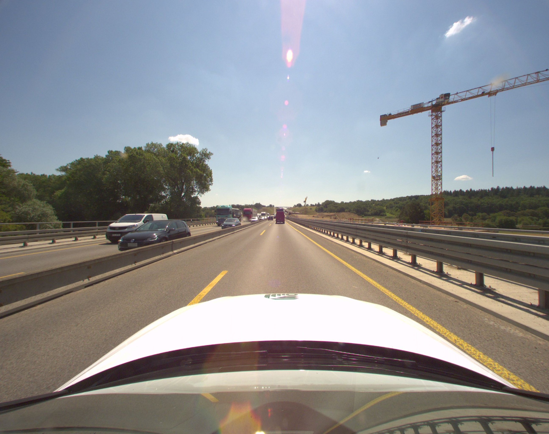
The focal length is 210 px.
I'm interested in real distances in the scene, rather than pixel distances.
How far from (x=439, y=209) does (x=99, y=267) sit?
239 feet

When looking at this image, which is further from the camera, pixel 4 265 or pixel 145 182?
pixel 145 182

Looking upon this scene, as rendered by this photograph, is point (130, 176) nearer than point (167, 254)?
No

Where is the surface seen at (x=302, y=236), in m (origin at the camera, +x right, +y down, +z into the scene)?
(1.84, 1.58, 15.70)

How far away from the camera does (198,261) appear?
7.27 m

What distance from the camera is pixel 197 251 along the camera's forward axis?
9.34 meters

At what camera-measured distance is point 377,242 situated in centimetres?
787

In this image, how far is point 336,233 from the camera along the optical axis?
46.1ft

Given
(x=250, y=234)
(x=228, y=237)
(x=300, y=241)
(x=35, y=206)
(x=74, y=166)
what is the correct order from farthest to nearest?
1. (x=74, y=166)
2. (x=35, y=206)
3. (x=250, y=234)
4. (x=228, y=237)
5. (x=300, y=241)

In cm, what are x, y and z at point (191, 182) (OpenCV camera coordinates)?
(-2231, -837, 5262)

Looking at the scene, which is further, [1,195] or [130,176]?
[130,176]

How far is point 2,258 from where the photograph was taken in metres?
8.21

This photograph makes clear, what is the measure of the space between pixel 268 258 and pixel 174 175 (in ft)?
170

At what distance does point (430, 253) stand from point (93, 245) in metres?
16.0

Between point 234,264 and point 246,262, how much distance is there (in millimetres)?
448

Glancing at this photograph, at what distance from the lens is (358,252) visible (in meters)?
8.46

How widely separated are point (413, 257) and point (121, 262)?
8488 mm

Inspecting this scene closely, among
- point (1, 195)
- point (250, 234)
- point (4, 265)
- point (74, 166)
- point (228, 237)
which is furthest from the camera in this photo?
point (74, 166)

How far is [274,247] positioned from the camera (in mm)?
10393

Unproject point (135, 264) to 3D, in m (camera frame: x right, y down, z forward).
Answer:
(-4.33, 1.45, 6.20)

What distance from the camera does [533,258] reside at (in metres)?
3.04

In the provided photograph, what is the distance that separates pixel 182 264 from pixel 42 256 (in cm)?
670

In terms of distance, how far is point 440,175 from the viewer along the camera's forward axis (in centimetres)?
5644
